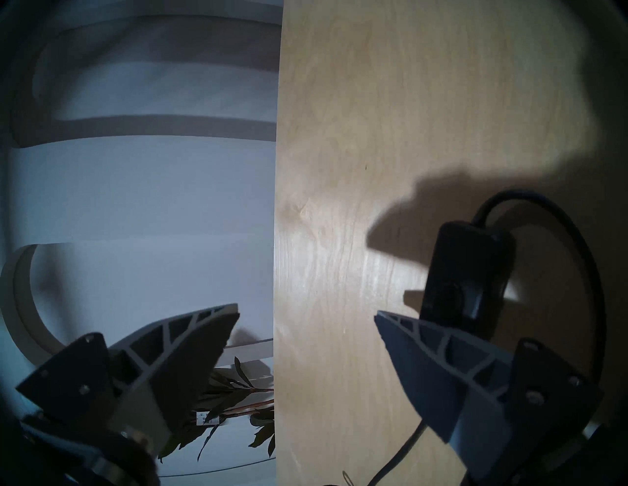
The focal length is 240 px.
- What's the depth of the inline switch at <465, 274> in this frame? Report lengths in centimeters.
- Roughly 8.0 cm from the viewpoint.
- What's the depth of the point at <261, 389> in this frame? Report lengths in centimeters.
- Roughly 138.4 cm from the viewpoint.
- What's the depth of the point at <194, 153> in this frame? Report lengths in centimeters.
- Roughly 113.5 cm from the viewpoint.
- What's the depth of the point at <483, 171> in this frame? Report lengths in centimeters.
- Roughly 8.3 cm from the viewpoint.
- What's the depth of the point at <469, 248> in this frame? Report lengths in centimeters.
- Roughly 7.8 cm from the viewpoint.
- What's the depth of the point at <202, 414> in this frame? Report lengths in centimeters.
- Roughly 118.8 cm from the viewpoint.
